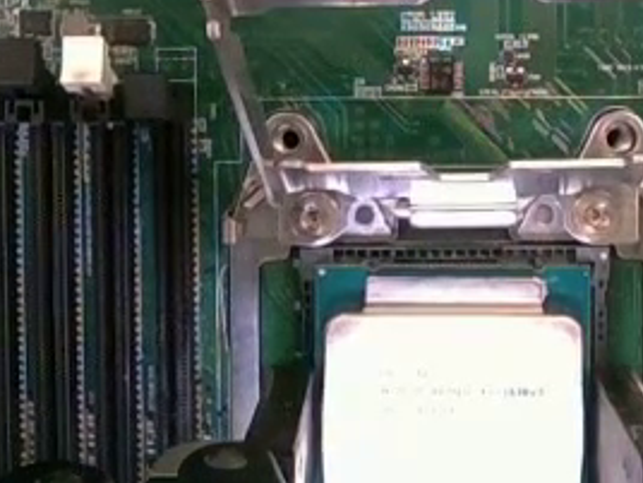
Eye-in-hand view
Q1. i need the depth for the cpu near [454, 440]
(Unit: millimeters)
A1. Around 155 mm.

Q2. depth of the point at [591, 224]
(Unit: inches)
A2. The camera is 6.0 in from the point at [591, 224].

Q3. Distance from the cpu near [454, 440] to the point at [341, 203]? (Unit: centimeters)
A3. About 4.2 cm, straight-line.

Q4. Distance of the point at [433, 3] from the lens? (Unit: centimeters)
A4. The camera is 15.5 cm from the point at [433, 3].

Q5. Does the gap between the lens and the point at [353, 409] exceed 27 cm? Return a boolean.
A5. false

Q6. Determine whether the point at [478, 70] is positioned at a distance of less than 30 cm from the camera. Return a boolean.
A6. true

